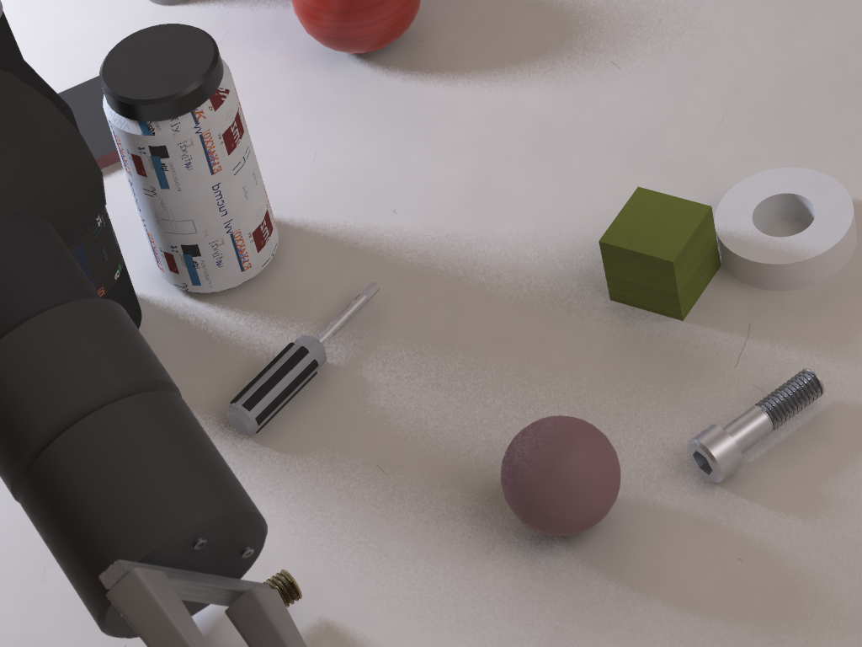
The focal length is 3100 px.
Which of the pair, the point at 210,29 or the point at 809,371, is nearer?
the point at 809,371

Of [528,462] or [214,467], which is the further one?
[528,462]

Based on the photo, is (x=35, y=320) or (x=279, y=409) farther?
(x=279, y=409)

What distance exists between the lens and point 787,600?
4.666ft

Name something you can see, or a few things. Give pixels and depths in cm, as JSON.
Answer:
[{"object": "bolt", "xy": [751, 426], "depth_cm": 147.6}, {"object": "ball", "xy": [561, 475], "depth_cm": 143.4}]

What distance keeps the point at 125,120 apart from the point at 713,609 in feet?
1.28

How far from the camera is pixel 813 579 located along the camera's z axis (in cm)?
142.8

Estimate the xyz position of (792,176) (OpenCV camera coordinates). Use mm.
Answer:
(185, -75, 1591)

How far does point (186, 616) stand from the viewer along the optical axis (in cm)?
105.7

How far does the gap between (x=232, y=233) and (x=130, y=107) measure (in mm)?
98

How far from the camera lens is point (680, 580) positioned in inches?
56.75

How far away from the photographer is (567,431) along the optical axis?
1.44 metres

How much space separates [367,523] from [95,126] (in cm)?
35.0

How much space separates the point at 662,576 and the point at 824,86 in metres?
0.34

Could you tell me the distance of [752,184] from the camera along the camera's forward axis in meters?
1.59

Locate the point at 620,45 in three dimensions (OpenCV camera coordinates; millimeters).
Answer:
(105, -154, 1718)

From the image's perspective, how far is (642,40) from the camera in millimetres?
1717

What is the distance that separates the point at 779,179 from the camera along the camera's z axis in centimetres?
159.2
